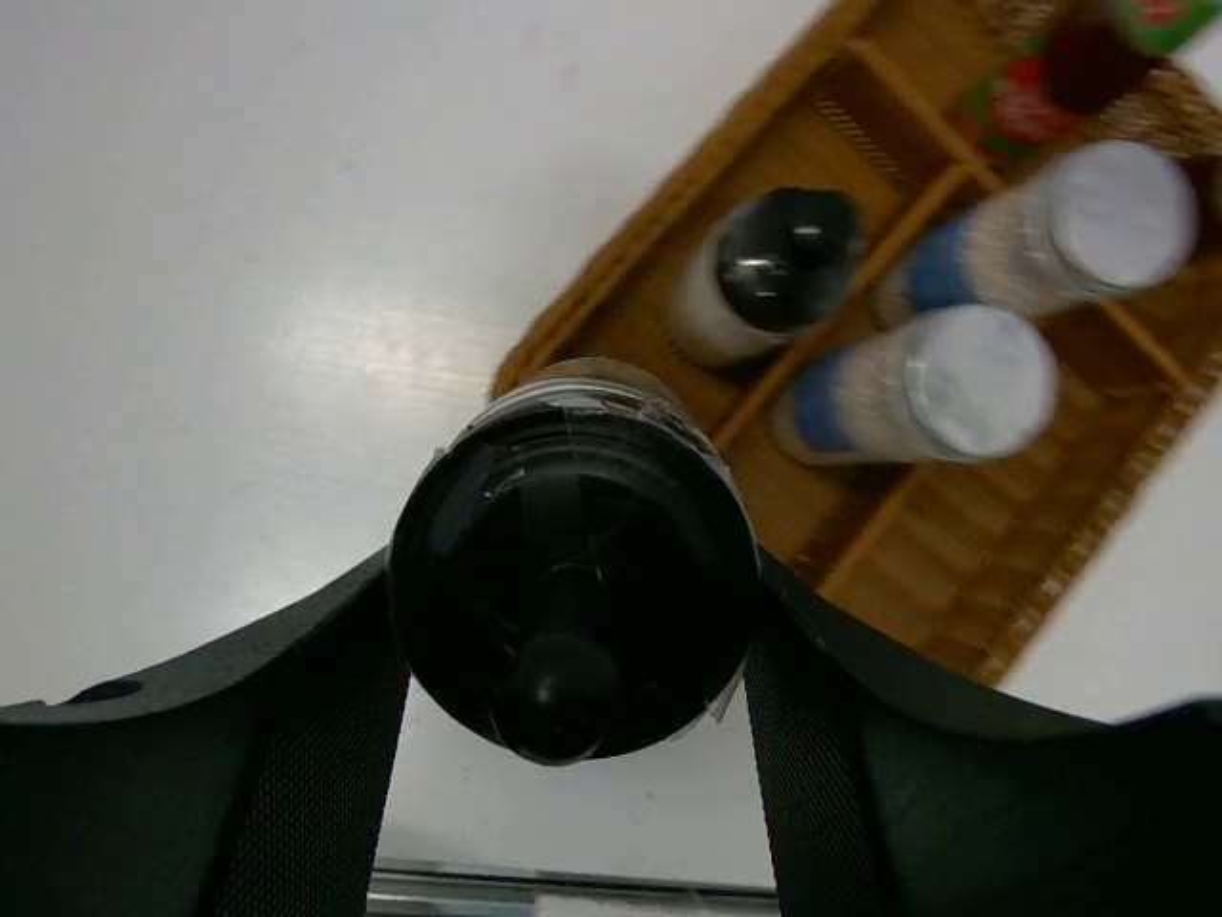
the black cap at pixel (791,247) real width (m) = 0.055
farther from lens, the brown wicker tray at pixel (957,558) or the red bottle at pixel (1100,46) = brown wicker tray
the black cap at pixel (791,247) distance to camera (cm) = 28.4
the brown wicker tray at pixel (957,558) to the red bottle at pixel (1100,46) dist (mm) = 260
